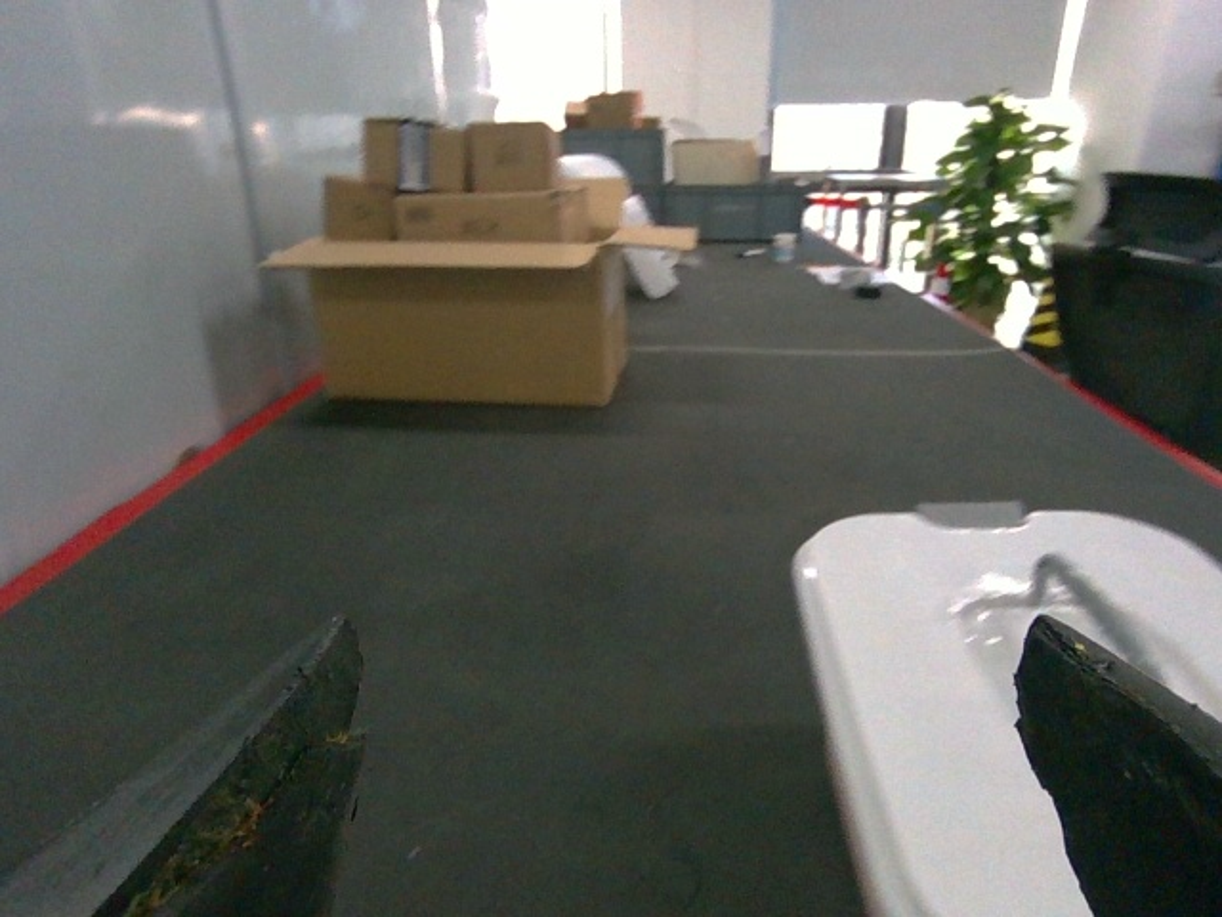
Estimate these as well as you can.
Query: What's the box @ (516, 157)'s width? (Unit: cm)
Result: 9.3cm.
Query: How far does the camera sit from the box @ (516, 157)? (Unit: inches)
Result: 44.4in.
